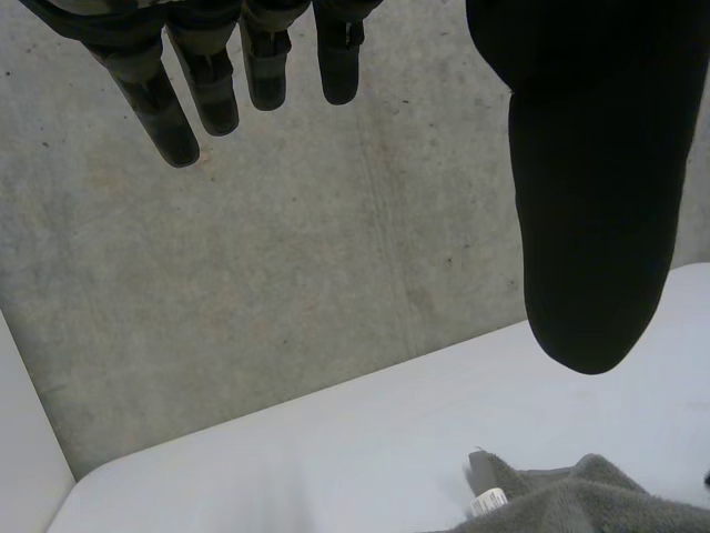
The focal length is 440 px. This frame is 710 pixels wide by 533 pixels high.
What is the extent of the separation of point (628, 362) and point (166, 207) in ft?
2.257

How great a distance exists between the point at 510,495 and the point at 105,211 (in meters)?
0.620

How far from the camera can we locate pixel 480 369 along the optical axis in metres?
0.678

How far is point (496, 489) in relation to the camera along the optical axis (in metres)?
0.398

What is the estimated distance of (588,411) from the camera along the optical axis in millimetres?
514

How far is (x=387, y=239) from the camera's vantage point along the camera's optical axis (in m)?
0.726

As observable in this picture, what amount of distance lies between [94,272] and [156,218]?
118mm

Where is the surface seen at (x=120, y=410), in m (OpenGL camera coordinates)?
(-0.362, -0.215, -0.664)

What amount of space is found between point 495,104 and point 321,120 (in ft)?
0.992

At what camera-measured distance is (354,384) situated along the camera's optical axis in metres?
0.727

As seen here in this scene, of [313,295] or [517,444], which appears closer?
[517,444]

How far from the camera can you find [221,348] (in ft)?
2.251

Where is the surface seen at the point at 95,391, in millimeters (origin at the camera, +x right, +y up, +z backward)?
(-392, -183, -651)

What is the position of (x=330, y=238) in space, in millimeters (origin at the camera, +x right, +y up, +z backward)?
(-42, 51, -702)

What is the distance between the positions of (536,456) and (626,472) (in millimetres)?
84

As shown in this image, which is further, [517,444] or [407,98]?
[407,98]

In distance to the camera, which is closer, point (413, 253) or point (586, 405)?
point (586, 405)

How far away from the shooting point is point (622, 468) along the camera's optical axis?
0.420 m

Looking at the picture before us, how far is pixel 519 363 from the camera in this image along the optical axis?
664 mm

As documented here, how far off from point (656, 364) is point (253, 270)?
582 millimetres

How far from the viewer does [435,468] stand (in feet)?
1.615
